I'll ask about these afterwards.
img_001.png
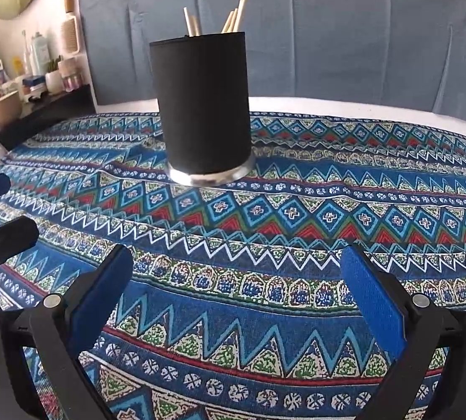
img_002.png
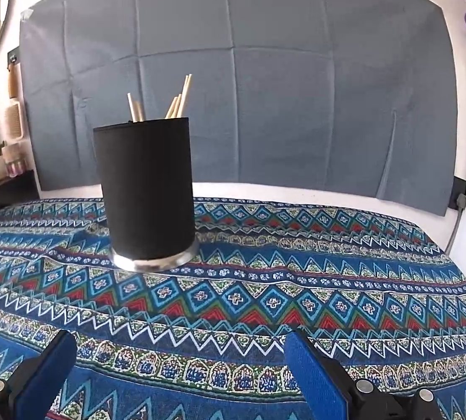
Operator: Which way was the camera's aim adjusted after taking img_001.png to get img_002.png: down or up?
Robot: up
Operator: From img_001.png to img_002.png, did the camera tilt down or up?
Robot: up
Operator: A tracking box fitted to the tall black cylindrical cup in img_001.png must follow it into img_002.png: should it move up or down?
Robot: down
